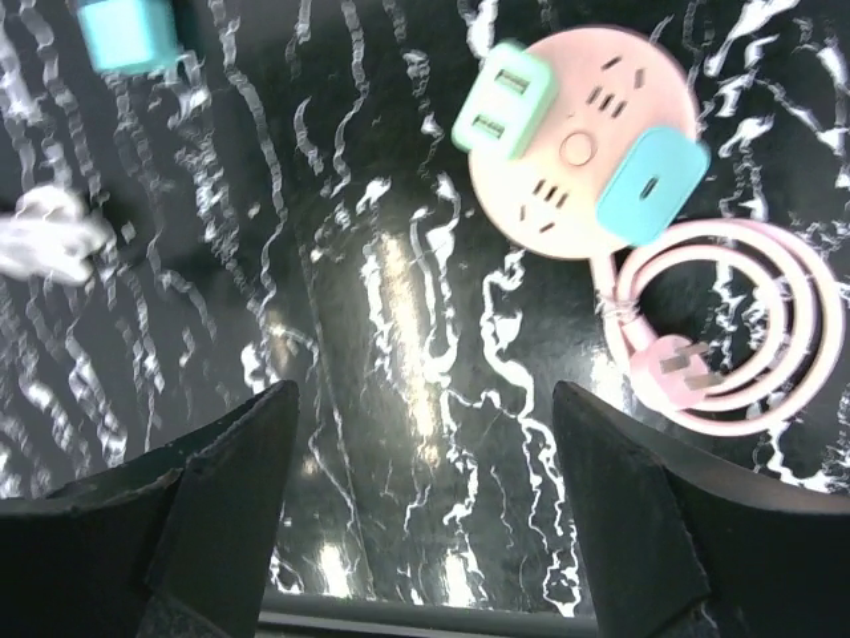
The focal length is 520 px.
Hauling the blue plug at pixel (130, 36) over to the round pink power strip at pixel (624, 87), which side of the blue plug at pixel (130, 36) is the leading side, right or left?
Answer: right
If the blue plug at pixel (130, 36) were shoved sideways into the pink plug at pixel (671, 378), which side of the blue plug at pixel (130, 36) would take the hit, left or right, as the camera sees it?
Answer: right
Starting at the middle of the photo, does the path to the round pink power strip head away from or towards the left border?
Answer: away from
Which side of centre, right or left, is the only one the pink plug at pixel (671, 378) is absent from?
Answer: left
